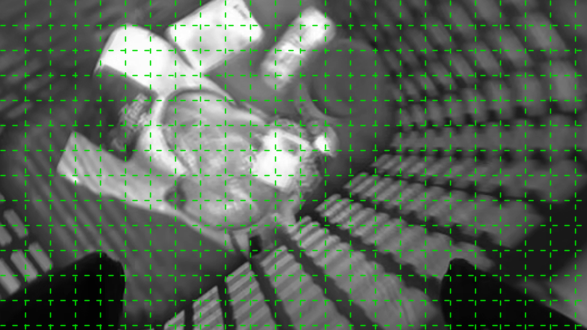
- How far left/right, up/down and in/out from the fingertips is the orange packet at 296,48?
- The move is 0.015 m right, 0.008 m up and 0.265 m forward.
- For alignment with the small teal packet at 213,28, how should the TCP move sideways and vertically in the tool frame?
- Just 0.062 m left and 0.023 m up.
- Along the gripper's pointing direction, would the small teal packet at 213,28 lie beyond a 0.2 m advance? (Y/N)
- Y
